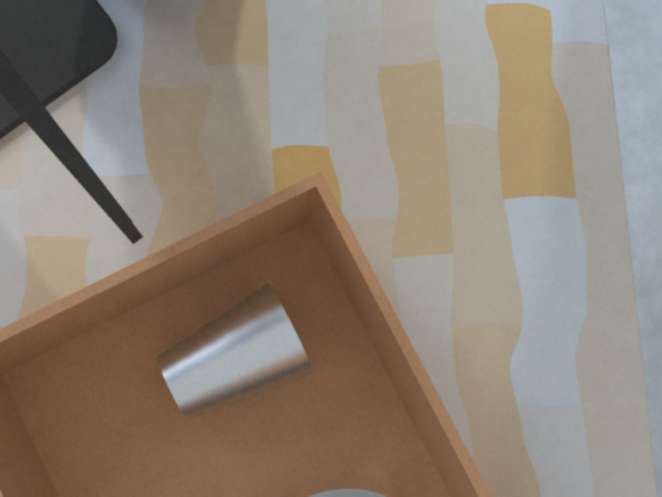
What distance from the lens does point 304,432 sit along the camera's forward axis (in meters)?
0.659

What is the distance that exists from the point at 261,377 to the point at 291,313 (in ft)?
0.256

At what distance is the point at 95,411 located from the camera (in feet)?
2.140

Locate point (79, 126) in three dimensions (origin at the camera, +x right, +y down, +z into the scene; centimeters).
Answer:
(-18.9, -9.1, 68.8)

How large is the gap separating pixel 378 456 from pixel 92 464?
0.202m

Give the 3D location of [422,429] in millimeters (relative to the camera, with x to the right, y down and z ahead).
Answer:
(63, 123, 633)

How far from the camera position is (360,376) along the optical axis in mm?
668

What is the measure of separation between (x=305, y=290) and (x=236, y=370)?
0.325ft

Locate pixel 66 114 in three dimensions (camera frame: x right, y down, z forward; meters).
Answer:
(-0.199, -0.101, 0.689)

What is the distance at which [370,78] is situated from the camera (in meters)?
0.709

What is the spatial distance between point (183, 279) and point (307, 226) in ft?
0.331

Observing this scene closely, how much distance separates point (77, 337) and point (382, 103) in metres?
0.286

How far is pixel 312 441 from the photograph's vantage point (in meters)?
0.659

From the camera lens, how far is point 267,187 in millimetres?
690

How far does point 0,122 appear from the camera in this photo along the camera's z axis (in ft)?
2.213

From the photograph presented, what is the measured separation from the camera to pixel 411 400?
0.619m

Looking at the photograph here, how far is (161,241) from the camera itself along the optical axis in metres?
0.678

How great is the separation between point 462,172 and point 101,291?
293 millimetres

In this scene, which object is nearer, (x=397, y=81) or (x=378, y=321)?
(x=378, y=321)
